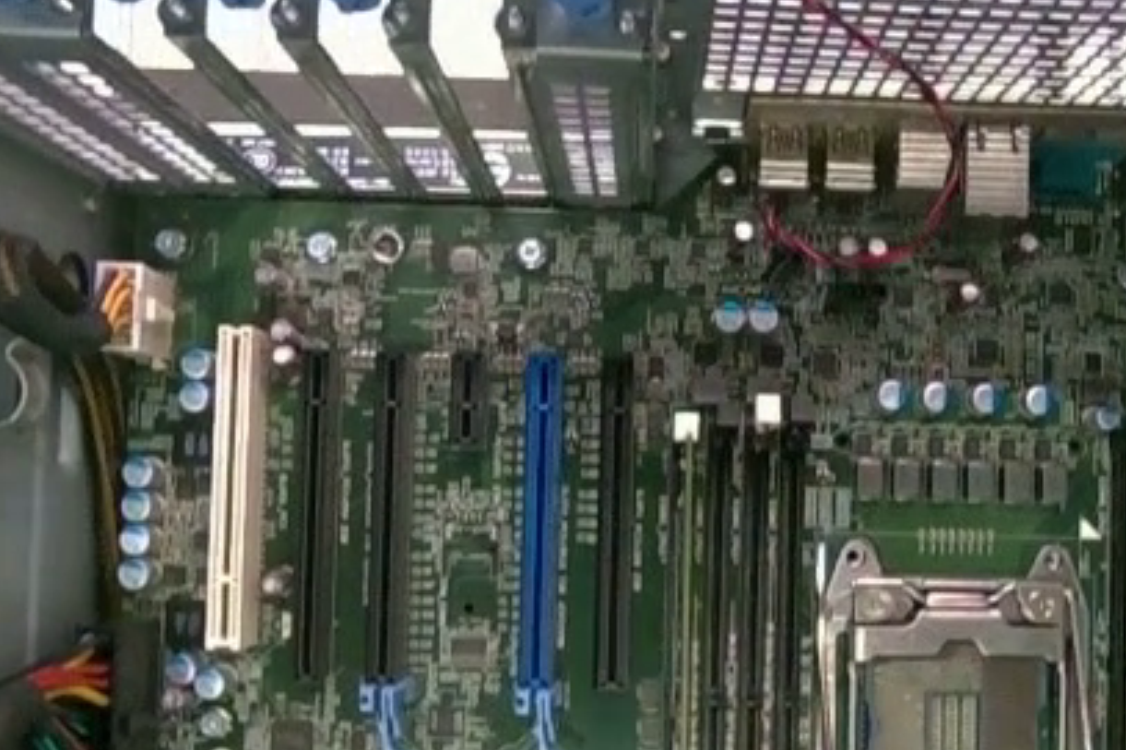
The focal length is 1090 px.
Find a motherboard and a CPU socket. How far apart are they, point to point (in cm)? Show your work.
Motherboard: at (565, 543), depth ~ 30.3 cm
CPU socket: at (953, 701), depth ~ 30.2 cm
Offset in the image plane ~ 11.6 cm
Depth offset = 30.3 - 30.2 = 0.1 cm
Total distance = sqrt(offset in the image plane**2 + depth offset**2) = sqrt(11.6**2 + 0.1**2) = 11.6 cm
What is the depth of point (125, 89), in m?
0.225
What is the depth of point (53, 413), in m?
0.277
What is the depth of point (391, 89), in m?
0.223
